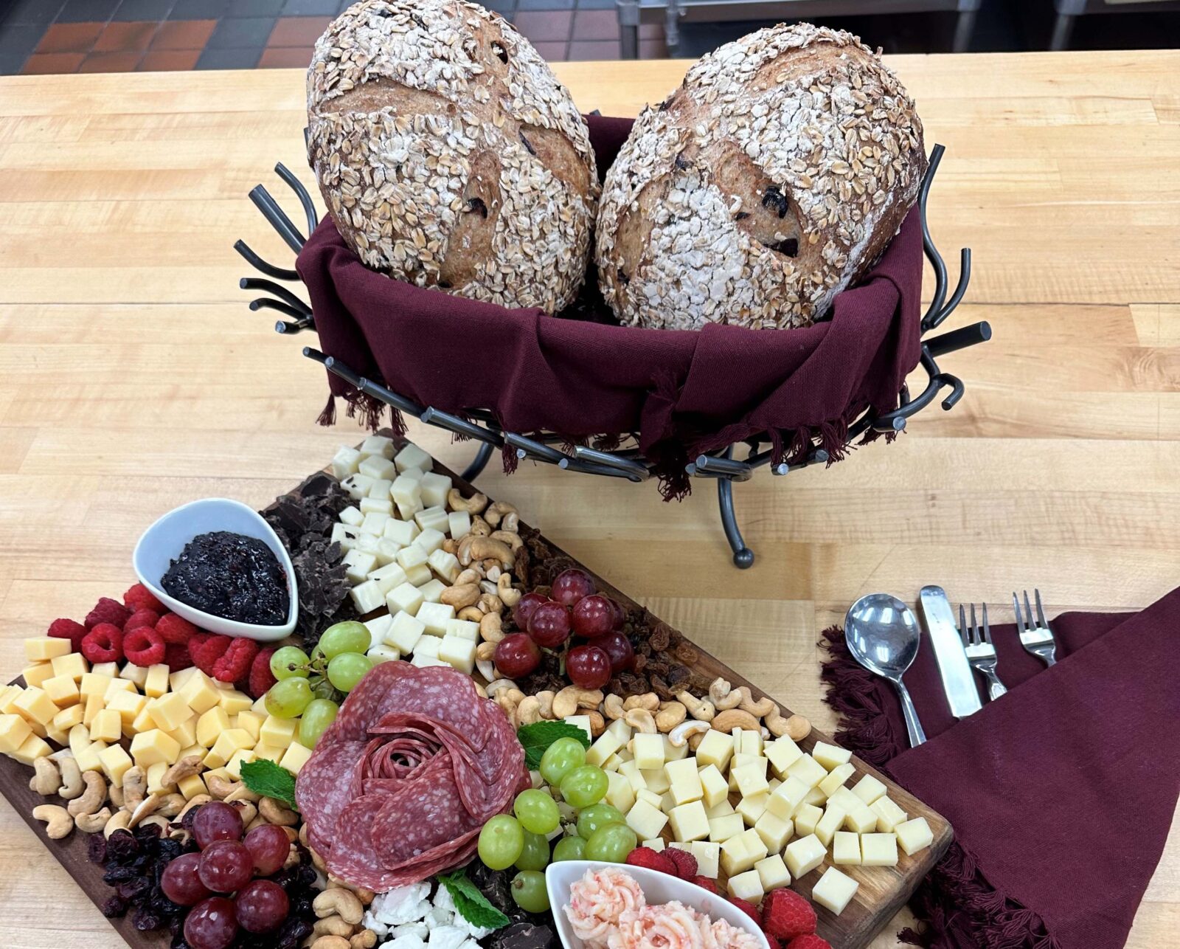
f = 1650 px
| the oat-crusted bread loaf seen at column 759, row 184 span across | 143 millimeters |
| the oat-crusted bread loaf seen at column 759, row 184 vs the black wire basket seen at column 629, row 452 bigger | the black wire basket |
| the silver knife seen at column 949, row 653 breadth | 18 millimeters |
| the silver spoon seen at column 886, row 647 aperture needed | 43 millimeters |
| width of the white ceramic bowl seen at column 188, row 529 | 78 millimeters |
